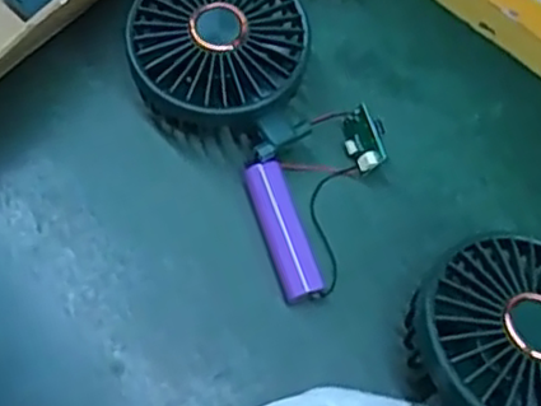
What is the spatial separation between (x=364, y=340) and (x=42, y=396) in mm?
145

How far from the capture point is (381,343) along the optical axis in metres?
0.37

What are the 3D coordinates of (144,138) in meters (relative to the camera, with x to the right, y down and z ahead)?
(-0.064, -0.033, 0.396)

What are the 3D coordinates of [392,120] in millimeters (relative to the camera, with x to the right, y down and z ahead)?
(63, -43, 412)

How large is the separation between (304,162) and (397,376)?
109 millimetres

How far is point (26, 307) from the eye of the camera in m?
0.36

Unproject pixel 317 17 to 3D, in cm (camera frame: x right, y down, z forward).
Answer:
(2.6, -10.1, 42.8)

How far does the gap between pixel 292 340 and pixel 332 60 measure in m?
0.15

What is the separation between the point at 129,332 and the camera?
1.191 feet

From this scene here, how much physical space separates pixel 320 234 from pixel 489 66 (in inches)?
5.37

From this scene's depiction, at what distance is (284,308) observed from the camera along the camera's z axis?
1.225 feet

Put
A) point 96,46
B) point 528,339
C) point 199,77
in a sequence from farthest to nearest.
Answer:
point 96,46 → point 199,77 → point 528,339

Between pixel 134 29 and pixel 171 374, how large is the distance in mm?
160

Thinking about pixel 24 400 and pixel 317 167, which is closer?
pixel 24 400

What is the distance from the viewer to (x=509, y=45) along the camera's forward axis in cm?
43.5

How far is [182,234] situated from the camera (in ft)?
1.26

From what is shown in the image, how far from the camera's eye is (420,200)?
39.7cm

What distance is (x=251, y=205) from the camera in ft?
1.27

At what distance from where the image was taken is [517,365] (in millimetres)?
324

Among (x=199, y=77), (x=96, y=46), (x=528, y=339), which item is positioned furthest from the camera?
(x=96, y=46)

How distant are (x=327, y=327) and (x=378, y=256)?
4.3 cm

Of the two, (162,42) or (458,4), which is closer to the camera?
(162,42)
